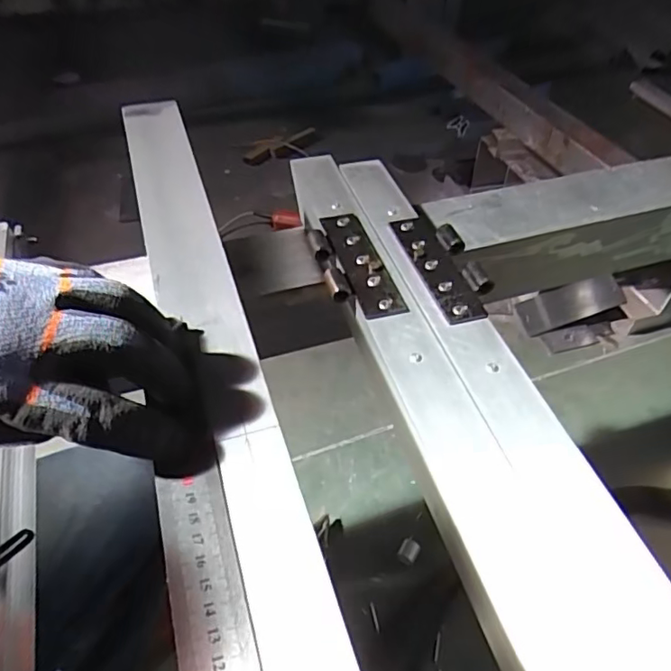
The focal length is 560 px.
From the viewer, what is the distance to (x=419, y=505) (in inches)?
38.33

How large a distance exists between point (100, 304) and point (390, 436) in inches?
34.69

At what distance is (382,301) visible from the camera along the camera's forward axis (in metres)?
0.49

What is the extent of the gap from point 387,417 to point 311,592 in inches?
35.44

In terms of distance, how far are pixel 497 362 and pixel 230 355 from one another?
23.2cm

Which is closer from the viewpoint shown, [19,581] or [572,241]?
[19,581]

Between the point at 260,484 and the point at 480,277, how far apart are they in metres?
0.32

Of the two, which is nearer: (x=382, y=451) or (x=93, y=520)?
(x=93, y=520)

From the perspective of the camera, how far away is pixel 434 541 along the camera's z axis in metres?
0.92

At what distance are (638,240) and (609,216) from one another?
2.73 inches

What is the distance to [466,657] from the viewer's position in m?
0.82

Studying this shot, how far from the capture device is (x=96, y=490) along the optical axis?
0.47m

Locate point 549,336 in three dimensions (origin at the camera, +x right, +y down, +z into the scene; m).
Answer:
(0.500, 0.003, 1.310)

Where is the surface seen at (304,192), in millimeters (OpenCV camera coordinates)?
(-34, -155, 610)

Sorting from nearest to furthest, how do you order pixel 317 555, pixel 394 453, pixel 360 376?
pixel 317 555
pixel 394 453
pixel 360 376

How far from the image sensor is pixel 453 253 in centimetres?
55.0

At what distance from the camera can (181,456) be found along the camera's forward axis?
0.864ft

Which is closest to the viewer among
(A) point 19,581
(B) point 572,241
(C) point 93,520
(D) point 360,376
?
(A) point 19,581

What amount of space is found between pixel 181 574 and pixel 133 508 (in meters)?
0.26

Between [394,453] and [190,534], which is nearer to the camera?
[190,534]

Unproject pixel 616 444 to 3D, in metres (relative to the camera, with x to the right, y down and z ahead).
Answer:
(0.558, 0.216, 1.115)

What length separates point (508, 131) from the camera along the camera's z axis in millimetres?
1416

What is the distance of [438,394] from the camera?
43.0 centimetres
